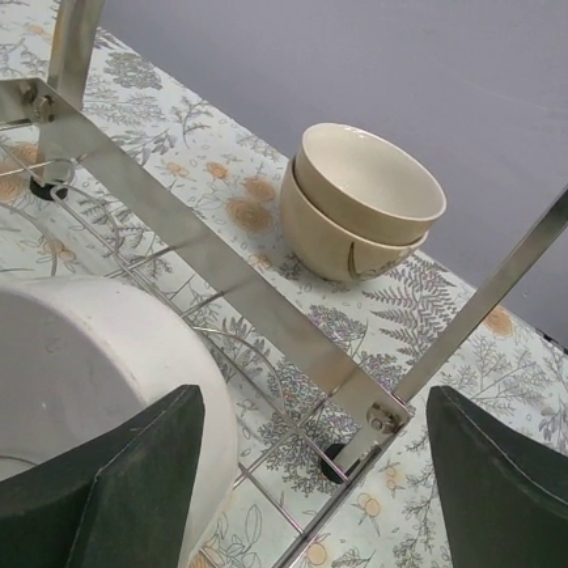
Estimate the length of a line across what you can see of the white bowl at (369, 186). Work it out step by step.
True span ≈ 10.6 cm
Edge pixels: (301, 144), (430, 224)
Apparent span = √((430 − 301)² + (224 − 144)²) = 152 px
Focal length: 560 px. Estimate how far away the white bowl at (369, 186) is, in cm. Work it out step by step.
Depth = focal length × true span / apparent span = 560 × 10.6 / 152 = 39.1 cm
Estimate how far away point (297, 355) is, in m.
0.292
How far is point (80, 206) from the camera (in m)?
0.376
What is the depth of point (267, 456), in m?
0.311
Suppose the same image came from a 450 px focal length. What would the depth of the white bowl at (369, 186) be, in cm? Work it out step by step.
Depth = focal length × true span / apparent span = 450 × 10.6 / 152 = 31.4 cm
